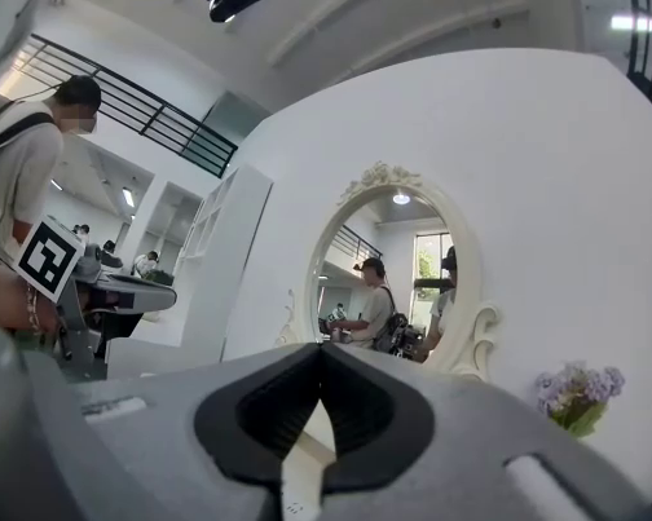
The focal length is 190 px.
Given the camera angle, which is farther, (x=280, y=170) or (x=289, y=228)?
(x=280, y=170)

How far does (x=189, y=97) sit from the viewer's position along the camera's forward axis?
266.7 centimetres

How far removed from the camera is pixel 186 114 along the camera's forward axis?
2.532 meters

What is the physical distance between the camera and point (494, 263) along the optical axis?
345 mm

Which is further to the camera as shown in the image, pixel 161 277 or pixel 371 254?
pixel 161 277

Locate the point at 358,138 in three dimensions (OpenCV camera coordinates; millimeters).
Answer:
(157, -566, 802)

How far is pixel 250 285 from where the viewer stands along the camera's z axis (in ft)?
3.282

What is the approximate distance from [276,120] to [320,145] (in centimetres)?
168.8

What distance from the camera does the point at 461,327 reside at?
0.341 meters

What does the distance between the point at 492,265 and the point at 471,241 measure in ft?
0.236

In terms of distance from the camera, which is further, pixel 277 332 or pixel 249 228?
pixel 249 228

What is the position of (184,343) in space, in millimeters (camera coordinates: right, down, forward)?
(-737, 449, 855)

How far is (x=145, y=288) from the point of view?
180 mm

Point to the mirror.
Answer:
[391, 290]

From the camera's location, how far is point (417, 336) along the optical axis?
423mm

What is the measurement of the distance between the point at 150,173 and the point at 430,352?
3684 millimetres

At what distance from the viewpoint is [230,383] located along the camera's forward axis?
0.066 metres

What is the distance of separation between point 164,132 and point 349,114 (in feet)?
11.470
